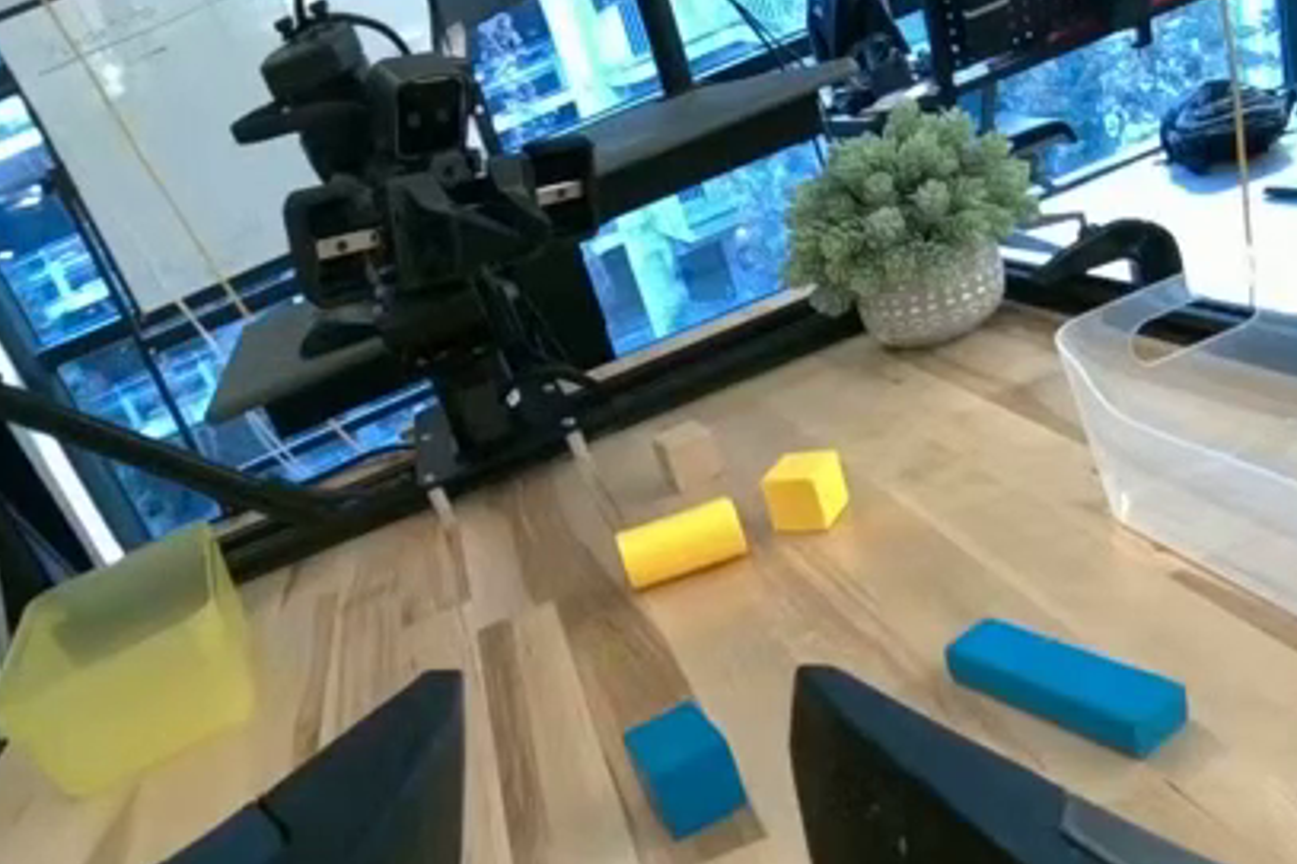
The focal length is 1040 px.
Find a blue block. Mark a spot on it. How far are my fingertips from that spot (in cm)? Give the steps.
Where the fingertips would meet: pixel (644, 708), depth ≈ 10.9 cm
Blue block: pixel (1113, 702), depth ≈ 32.2 cm
Forward = object depth - fingertip depth = 32.2 - 10.9 = 21.3 cm
Right of the fingertips ≈ 16.8 cm
Down from the fingertips ≈ 3.5 cm
Straight-line distance = sqrt(forward^2 + right^2 + down^2) = sqrt(21.3^2 + 16.8^2 + 3.5^2) = 27.4 cm
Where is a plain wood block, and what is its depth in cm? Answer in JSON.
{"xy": [689, 451], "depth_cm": 61.2}
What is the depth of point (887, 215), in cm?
62.0
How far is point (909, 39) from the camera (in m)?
2.331
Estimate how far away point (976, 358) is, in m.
0.636
